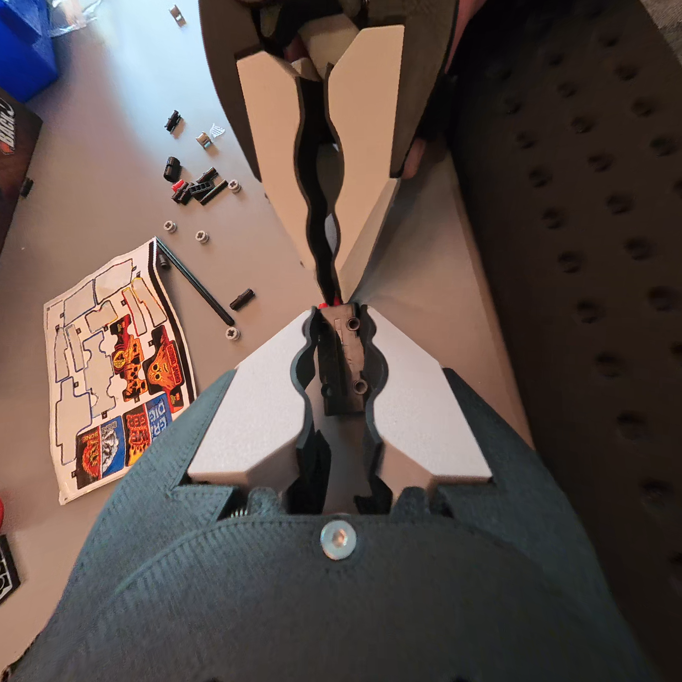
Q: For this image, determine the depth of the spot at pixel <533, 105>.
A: 137 mm
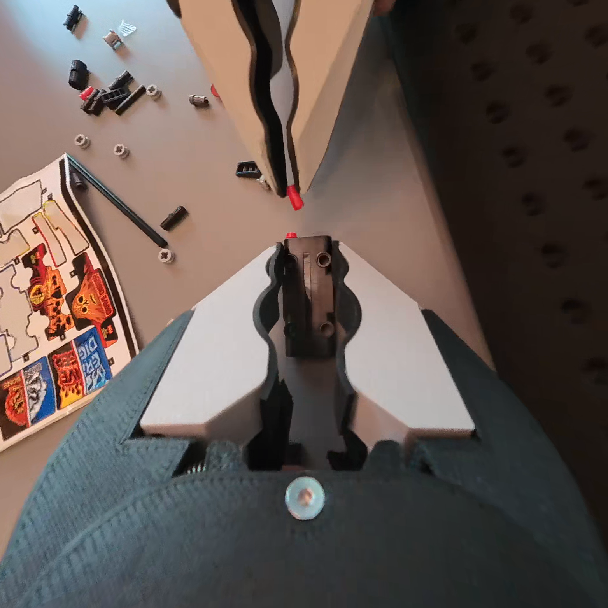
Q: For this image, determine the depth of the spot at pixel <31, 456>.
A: 171 mm
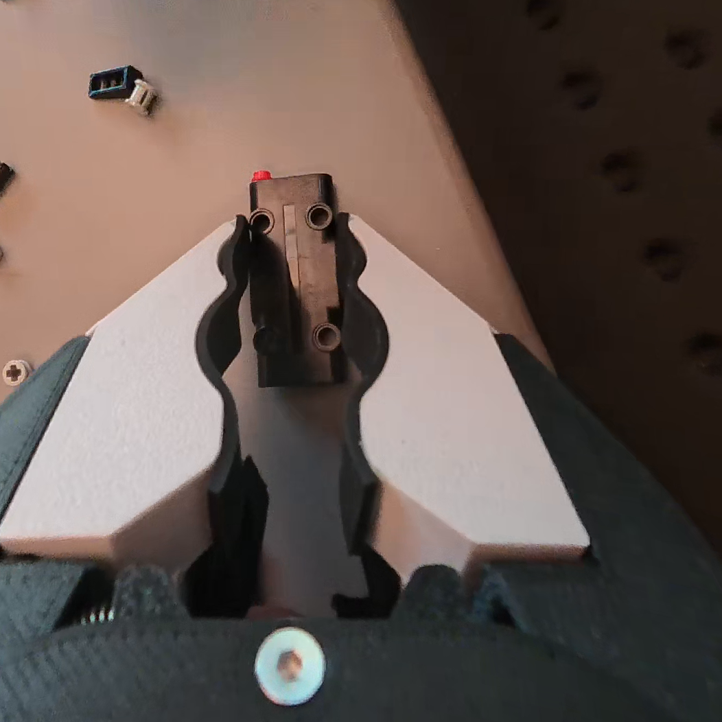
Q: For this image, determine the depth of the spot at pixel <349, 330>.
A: 108 mm
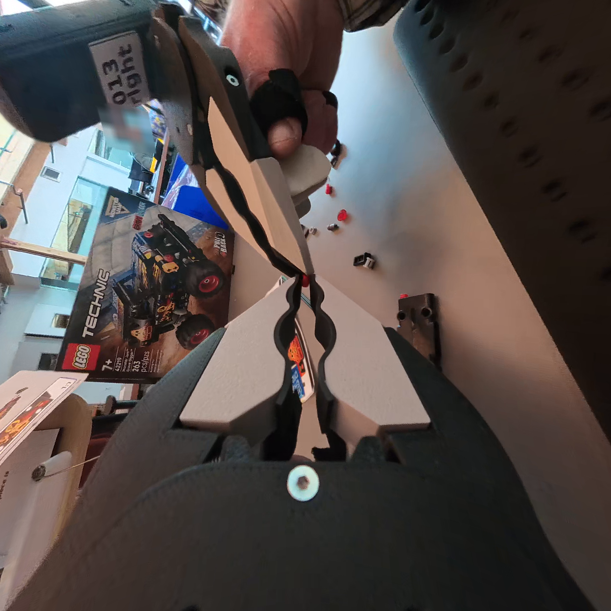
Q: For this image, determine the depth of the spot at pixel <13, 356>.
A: 4721 mm
